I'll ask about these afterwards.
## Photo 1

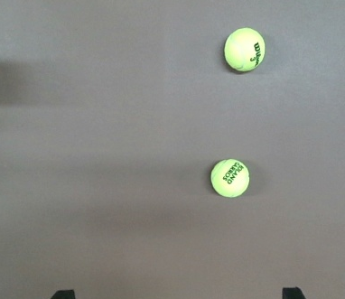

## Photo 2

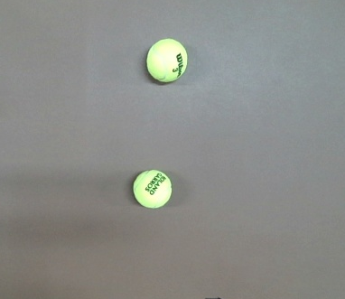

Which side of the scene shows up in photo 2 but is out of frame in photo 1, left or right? Right
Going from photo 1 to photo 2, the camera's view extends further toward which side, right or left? Right
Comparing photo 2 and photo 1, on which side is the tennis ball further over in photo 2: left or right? Left
